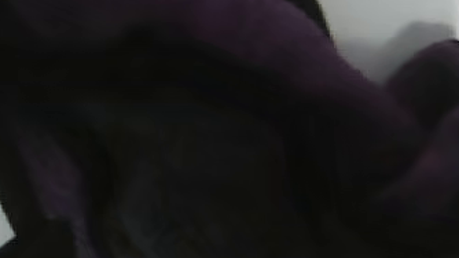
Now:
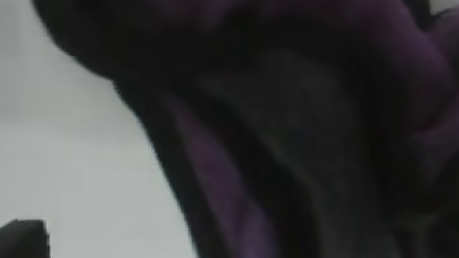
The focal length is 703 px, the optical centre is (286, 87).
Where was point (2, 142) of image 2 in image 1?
out of view
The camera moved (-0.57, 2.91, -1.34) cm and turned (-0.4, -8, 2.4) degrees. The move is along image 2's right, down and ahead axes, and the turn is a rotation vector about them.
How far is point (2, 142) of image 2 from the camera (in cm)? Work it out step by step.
In image 1: out of view, so can't triangulate
Estimated depth ≈ 17.5 cm
